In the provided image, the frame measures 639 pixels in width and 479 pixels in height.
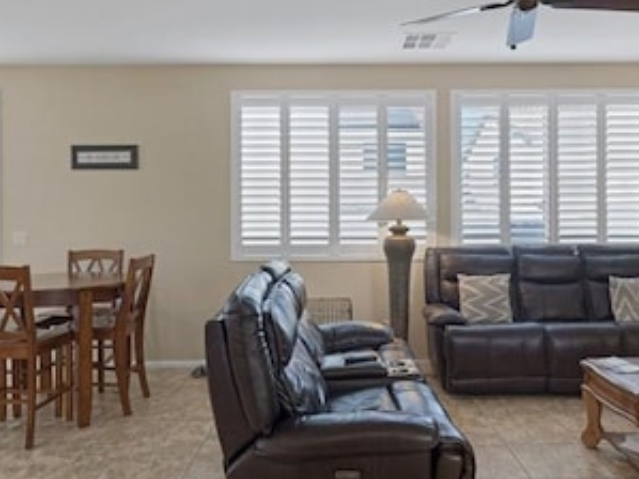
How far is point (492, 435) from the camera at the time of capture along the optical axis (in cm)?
380

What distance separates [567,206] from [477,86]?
1.35m

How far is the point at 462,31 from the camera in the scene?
173 inches

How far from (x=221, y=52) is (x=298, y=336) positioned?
2.94 meters

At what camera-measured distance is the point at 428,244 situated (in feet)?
18.2

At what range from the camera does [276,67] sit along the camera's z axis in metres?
5.49

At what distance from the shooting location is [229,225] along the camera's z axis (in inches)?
219

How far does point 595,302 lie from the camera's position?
5.07 metres

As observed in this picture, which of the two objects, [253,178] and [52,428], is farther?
[253,178]

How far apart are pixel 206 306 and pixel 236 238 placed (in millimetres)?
671

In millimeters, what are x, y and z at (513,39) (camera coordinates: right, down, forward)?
(1057, -1087, 3282)

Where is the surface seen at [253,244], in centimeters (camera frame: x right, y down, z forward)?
(-59, 4, 556)

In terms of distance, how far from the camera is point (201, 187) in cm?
556

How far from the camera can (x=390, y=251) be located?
510 centimetres

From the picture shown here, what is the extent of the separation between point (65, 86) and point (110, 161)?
2.55 feet

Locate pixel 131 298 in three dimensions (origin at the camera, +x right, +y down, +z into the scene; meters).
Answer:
(-1.31, 0.40, 4.37)

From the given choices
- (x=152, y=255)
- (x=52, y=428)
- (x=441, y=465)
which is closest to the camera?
(x=441, y=465)

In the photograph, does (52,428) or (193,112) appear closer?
(52,428)

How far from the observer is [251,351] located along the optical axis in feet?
7.56

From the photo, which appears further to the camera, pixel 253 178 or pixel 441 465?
pixel 253 178

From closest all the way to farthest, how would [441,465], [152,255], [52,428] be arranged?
[441,465] → [52,428] → [152,255]

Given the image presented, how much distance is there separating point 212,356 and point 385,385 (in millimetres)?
1258

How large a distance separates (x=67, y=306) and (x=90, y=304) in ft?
0.52
